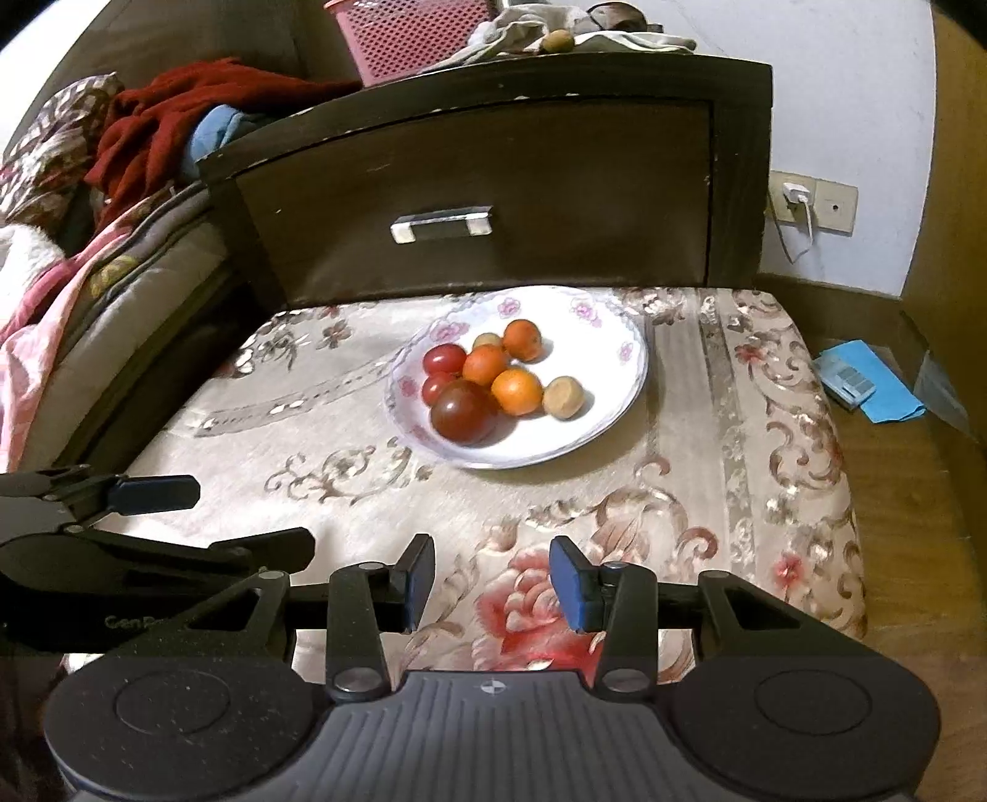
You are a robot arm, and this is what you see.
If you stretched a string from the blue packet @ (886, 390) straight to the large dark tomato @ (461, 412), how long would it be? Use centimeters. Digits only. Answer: 77.3
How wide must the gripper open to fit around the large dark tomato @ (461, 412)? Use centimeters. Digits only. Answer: 4.0
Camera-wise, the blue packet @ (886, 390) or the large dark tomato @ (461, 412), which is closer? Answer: large dark tomato
